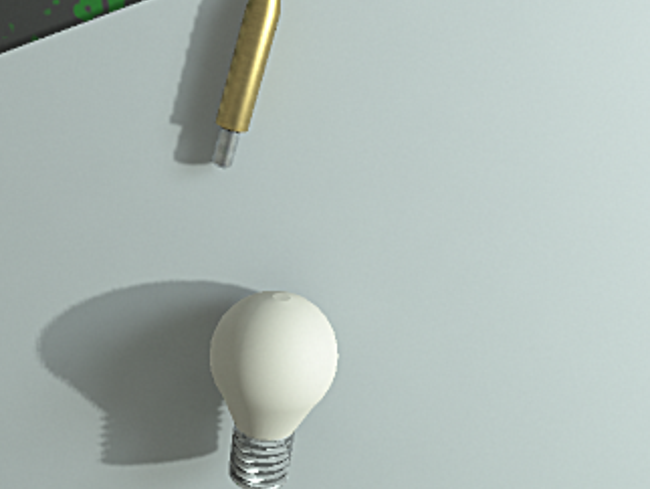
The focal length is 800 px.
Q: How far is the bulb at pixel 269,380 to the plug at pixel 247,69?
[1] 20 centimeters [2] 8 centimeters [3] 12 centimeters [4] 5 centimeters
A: 2
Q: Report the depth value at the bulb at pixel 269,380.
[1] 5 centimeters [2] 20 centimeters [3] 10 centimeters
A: 2
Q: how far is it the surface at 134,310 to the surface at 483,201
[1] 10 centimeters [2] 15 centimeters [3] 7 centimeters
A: 1
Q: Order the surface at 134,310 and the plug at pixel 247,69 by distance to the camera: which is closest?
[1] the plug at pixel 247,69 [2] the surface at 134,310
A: 1
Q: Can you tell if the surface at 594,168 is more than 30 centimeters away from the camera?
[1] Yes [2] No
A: 2
